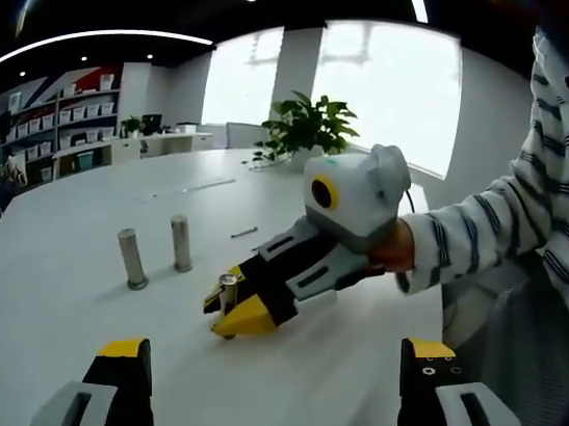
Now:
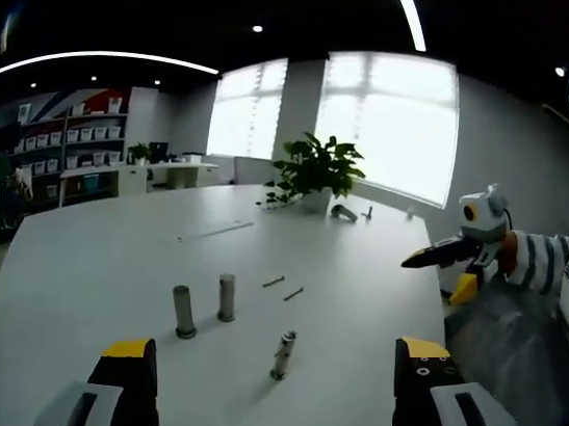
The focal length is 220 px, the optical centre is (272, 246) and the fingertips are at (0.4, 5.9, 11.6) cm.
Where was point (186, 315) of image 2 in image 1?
[135, 265]
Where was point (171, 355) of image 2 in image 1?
[116, 307]
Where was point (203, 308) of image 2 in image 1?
[161, 259]
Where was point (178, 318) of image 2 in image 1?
[127, 268]
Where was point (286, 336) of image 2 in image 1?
[226, 279]
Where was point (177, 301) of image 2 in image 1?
[124, 250]
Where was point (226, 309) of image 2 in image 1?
[181, 258]
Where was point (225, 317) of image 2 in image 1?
[180, 267]
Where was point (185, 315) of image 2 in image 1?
[134, 265]
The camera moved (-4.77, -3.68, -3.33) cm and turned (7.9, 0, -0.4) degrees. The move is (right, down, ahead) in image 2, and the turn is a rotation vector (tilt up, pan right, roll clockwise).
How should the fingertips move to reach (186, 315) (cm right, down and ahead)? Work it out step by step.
In image 1: (135, 265)
Lens distortion: too large to triangulate
Estimated depth ~ 22.4 cm
Right of the camera ~ -9.6 cm
Down from the camera ~ 7.7 cm
From the fingertips = (right, down, depth) - fingertips = (-9.6, 7.7, 22.4) - (0.4, 5.9, 11.6) = (-10.0, 1.8, 10.8) cm
Between the fingers? no
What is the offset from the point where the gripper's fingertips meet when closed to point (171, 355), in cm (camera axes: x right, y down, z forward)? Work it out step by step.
In image 1: (116, 307)
Lens distortion: too large to triangulate
Estimated depth ~ 20.3 cm
Right of the camera ~ -11.2 cm
Down from the camera ~ 12.1 cm
From the fingertips = (right, down, depth) - fingertips = (-11.2, 12.1, 20.3) - (0.4, 5.9, 11.6) = (-11.6, 6.2, 8.7) cm
Between the fingers? no
